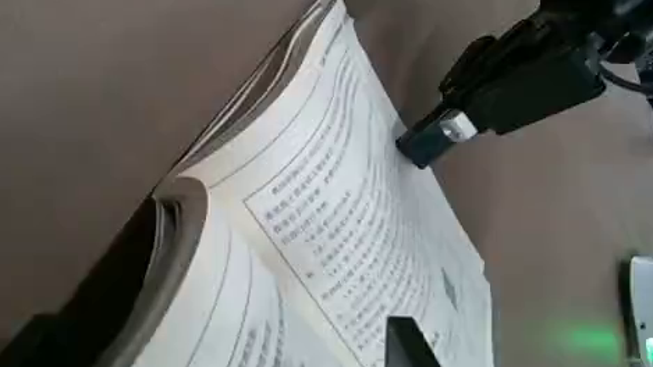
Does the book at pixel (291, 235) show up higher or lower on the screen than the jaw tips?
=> Higher.
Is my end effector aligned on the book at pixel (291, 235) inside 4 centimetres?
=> Yes.
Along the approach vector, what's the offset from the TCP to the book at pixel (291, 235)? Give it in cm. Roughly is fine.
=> Approximately 7 centimetres.
